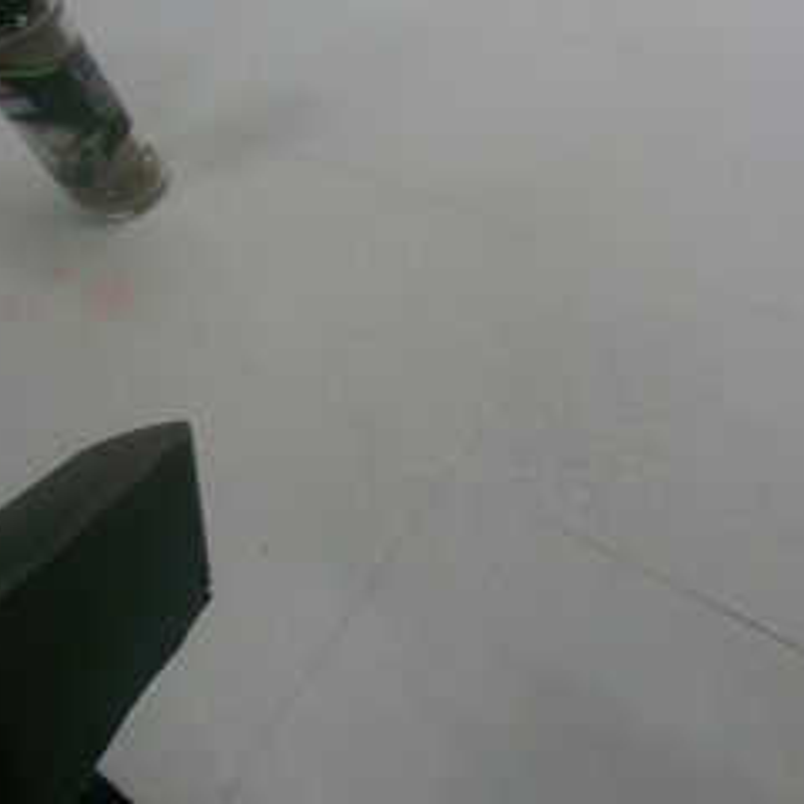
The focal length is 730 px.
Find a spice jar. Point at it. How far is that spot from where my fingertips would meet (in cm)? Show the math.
Where the fingertips would meet: pixel (551, 457), depth ≈ 11.2 cm
Spice jar: pixel (65, 115), depth ≈ 25.7 cm
Ahead = object depth − fingertip depth = 25.7 − 11.2 = 14.5 cm
Right of the fingertips ≈ -16.1 cm
Down from the fingertips ≈ -11.1 cm
Straight-line distance = √(ahead² + right² + down²) = √(14.5² + (-16.1)² + (-11.1)²) = 24.3 cm
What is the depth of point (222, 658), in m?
0.187
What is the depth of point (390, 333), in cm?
24.0
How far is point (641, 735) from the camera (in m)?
0.165
